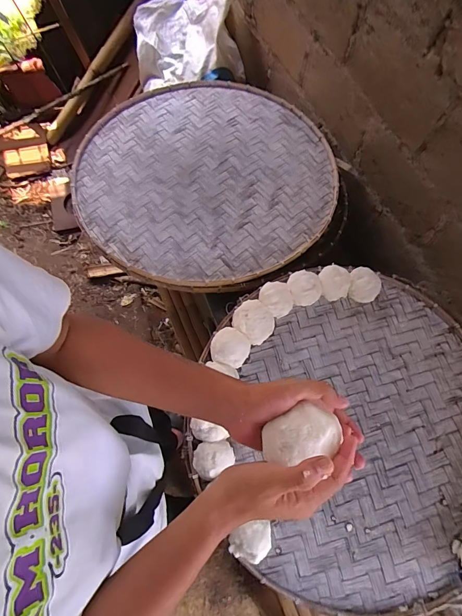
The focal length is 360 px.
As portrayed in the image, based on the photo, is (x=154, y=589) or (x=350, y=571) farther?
(x=350, y=571)

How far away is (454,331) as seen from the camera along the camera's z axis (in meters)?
0.885

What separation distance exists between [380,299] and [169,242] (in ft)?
1.769

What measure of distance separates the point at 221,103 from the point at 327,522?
1.131m

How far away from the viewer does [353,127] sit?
1012 mm

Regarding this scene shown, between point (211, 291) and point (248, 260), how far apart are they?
0.119 meters

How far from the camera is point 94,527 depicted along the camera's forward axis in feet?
1.112

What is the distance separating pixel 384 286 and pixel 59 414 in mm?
811

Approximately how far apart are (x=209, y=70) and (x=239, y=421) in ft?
3.981

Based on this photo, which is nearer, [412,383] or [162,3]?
[412,383]

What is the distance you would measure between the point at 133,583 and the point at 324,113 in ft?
3.927

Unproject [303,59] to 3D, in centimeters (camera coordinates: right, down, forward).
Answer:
(21.2, -72.5, 104.9)

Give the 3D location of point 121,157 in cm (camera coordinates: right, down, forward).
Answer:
(-29.7, -41.0, 97.7)

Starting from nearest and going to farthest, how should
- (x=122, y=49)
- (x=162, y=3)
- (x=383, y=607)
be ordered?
(x=383, y=607) < (x=162, y=3) < (x=122, y=49)

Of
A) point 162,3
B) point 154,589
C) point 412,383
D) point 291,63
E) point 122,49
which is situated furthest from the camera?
point 122,49

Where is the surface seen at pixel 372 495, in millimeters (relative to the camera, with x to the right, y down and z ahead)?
(289, 384, 735)

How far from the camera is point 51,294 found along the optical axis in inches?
14.59

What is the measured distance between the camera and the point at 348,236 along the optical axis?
1159 millimetres

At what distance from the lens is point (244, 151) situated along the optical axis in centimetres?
100.6

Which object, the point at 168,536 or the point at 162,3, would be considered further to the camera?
the point at 162,3

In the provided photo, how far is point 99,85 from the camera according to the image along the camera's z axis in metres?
1.451

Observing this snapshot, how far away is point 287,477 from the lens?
33.3 centimetres

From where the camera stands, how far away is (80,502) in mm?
323
